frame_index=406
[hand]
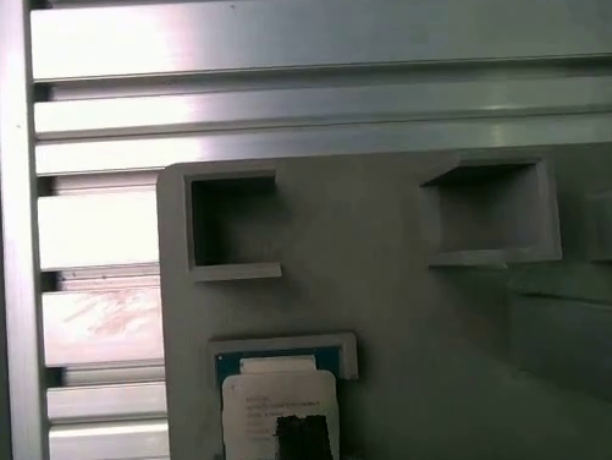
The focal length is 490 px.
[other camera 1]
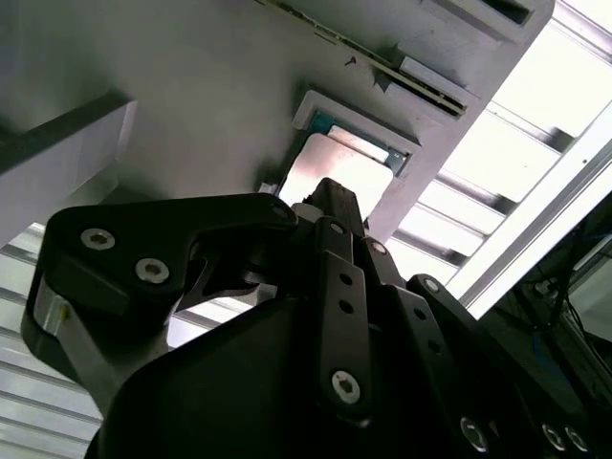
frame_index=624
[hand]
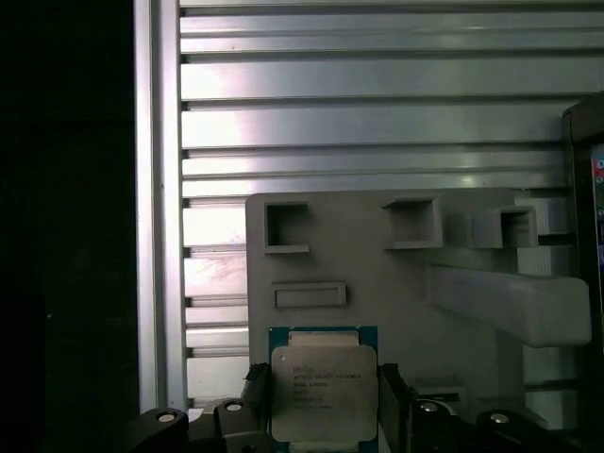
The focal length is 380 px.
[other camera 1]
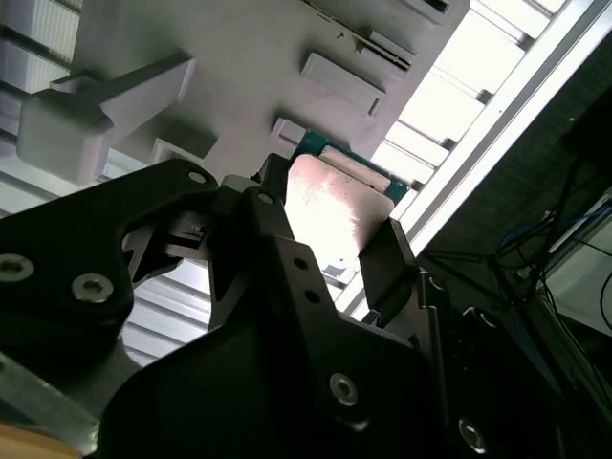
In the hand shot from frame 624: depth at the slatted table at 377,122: 12.1 inches.
